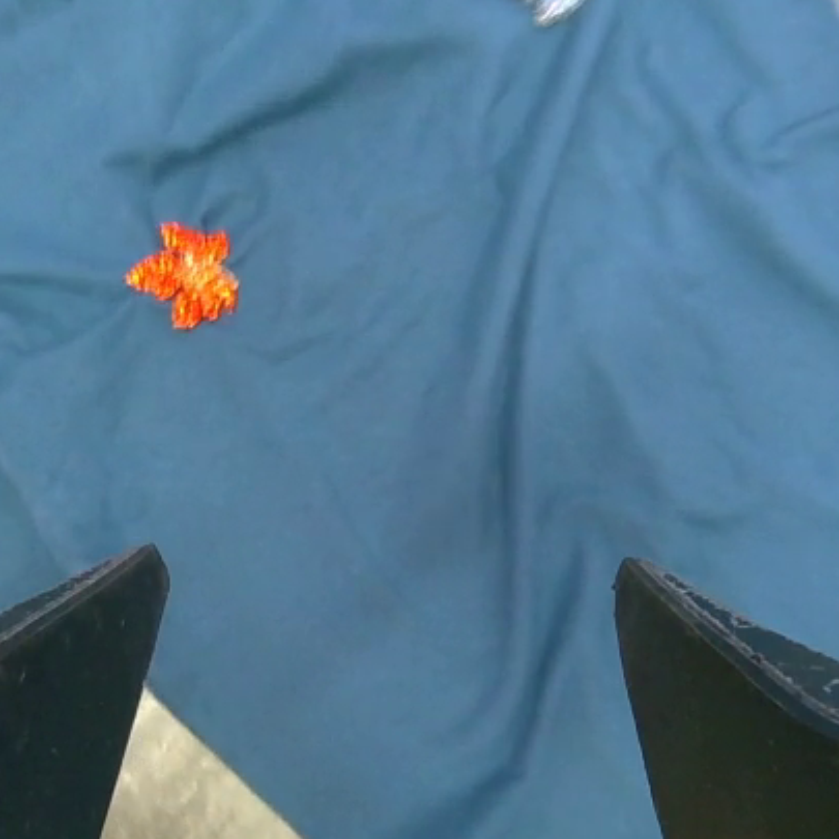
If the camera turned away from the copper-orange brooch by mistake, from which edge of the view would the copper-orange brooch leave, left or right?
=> Left
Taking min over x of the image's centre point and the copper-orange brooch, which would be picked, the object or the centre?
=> The object
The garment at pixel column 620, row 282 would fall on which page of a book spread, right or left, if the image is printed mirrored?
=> Left
